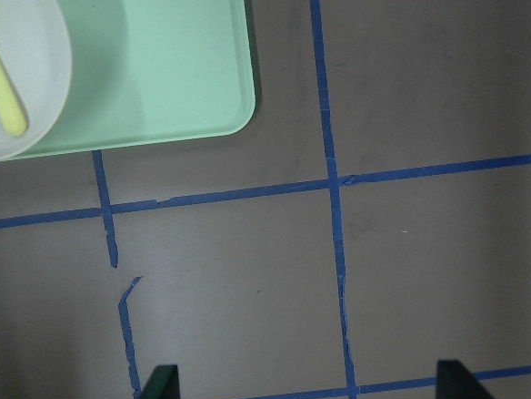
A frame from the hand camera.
What's the planar correction from the current tool axis to the plate near (x=28, y=32)?
26.0 centimetres left and 21.7 centimetres up, then it's aligned.
Compute the distance along the gripper's forward axis from the finger tips to the plate near (x=28, y=32).
28.2 centimetres in the pointing direction.
